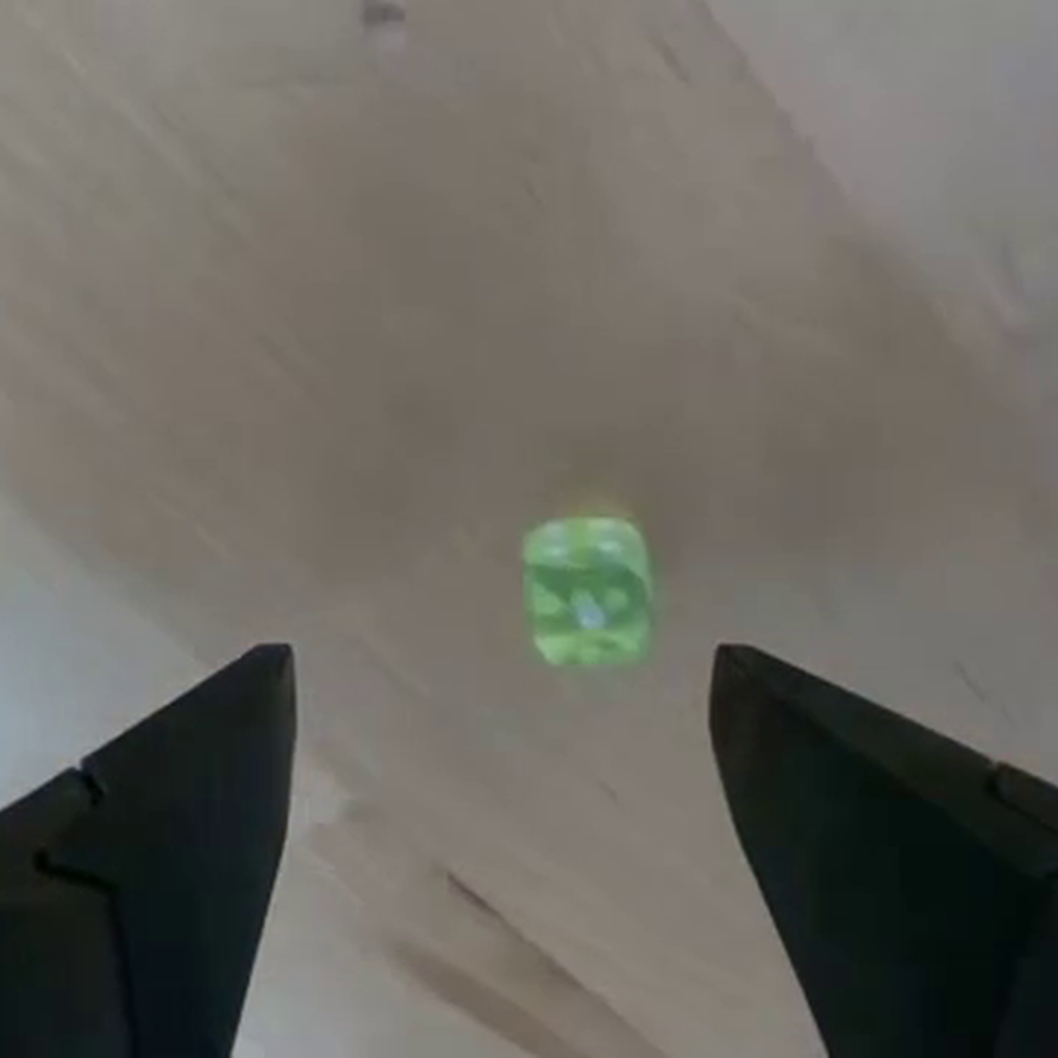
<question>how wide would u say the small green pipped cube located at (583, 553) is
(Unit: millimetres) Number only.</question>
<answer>15</answer>
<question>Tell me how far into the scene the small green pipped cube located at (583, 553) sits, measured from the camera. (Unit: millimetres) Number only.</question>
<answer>114</answer>
